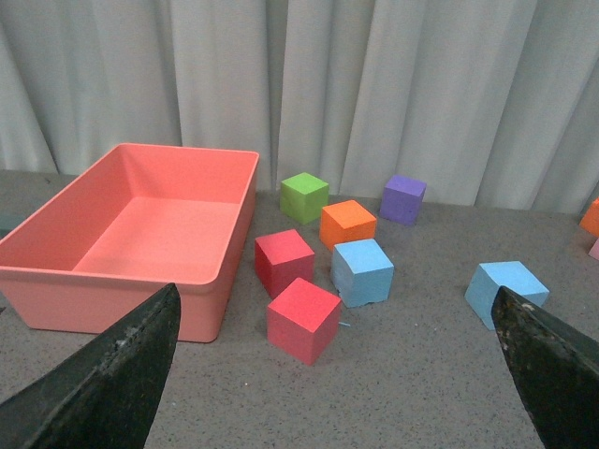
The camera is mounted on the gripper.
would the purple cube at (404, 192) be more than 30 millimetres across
yes

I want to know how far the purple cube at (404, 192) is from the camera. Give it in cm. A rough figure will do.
63

